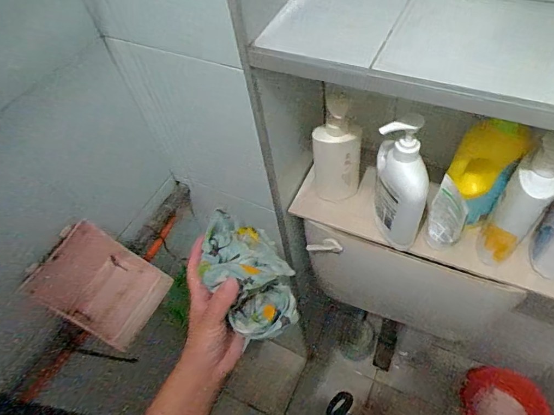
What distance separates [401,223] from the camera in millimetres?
613

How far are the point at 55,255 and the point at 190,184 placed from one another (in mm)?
310

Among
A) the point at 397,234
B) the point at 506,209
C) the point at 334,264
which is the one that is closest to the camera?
the point at 506,209

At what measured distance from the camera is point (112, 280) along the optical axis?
0.705 m

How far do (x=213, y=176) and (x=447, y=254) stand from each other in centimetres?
52.9

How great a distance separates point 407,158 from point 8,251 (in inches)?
21.12

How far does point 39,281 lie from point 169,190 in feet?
0.970

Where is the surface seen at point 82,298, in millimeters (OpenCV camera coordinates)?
(-329, 155, 696)

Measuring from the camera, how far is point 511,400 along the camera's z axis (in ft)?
3.768

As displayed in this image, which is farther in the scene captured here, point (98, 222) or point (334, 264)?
point (334, 264)

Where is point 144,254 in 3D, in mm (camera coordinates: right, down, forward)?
(-260, 93, 797)

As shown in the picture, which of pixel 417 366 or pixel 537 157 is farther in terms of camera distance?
pixel 417 366

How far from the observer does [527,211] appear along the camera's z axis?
1.717ft

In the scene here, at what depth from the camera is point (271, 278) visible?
411 millimetres

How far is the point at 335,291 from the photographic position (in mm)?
1260

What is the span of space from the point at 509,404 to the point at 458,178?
95.4 cm

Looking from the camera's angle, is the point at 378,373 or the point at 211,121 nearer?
the point at 211,121

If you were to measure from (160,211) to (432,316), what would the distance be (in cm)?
94.9

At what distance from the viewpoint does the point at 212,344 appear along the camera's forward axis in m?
0.397

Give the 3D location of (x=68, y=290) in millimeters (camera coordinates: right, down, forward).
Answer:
(-338, 136, 672)

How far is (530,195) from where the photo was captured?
50.3 centimetres

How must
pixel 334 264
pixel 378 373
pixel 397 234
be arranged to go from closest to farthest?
1. pixel 397 234
2. pixel 334 264
3. pixel 378 373

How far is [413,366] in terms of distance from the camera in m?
1.333
